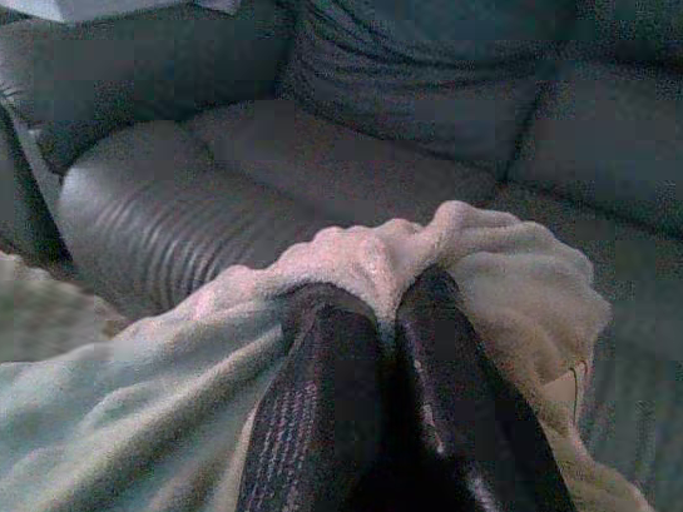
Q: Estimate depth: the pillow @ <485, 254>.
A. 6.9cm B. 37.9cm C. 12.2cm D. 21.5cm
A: C
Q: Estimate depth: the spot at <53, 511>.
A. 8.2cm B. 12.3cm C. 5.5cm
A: A
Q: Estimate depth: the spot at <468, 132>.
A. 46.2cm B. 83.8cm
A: B
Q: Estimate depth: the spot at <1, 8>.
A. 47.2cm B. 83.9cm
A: B
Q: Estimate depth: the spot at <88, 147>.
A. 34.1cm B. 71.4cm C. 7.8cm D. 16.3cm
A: B
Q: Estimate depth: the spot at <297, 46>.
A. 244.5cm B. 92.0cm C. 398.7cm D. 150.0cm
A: B
